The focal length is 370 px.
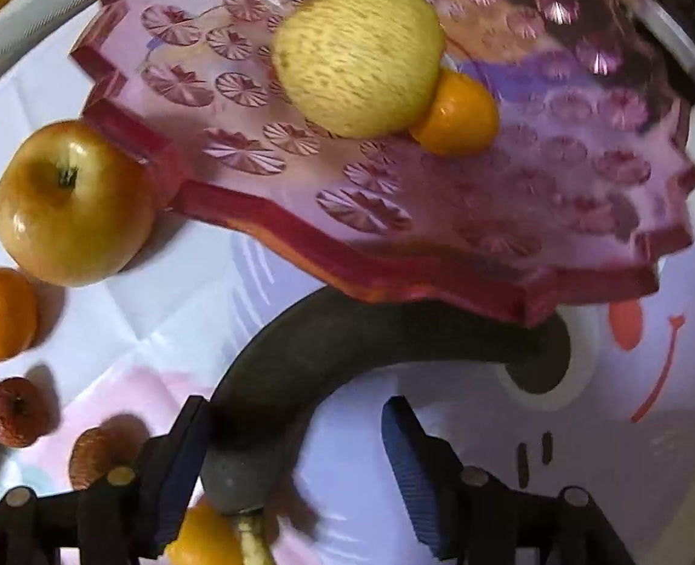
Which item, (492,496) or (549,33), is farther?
(549,33)

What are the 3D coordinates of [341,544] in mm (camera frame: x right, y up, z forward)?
(1, -108, 126)

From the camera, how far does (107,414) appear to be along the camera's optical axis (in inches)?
5.02

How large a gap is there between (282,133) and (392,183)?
0.044 m

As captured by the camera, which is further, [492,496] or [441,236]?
[441,236]

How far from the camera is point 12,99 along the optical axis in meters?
0.156

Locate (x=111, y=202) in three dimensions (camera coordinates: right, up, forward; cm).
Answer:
(-7.8, 2.8, 10.4)

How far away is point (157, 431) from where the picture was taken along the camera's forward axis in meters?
0.129

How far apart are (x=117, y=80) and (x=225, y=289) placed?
9.1 centimetres

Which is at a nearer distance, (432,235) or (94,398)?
(432,235)

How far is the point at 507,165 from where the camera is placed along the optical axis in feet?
0.496

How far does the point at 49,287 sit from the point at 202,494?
0.393 ft

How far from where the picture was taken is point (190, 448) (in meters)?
0.087

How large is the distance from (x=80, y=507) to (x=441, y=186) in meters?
0.149

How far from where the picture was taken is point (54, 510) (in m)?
0.052

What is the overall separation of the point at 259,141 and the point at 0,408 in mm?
154

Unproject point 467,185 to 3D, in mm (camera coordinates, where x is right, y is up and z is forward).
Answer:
(48, 38, 139)

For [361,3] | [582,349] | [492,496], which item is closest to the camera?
[492,496]

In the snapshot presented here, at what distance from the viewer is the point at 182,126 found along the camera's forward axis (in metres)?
0.095

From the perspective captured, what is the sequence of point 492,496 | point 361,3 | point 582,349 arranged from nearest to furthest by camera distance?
point 492,496, point 361,3, point 582,349

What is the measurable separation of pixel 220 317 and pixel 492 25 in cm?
23.2

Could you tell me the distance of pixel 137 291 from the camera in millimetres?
140

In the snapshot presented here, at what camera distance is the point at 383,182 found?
0.422ft
